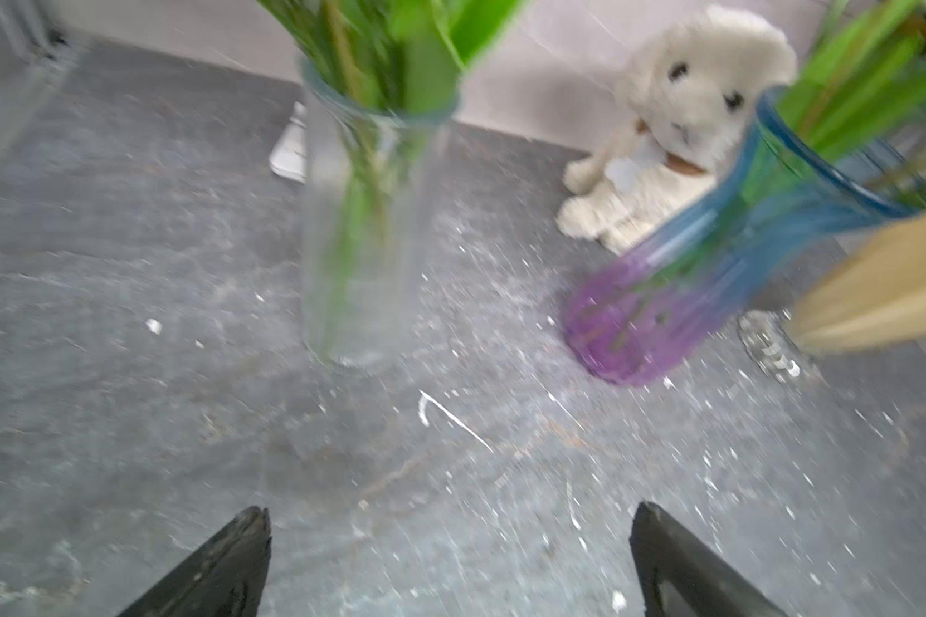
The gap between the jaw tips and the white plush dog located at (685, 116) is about 0.374 m.
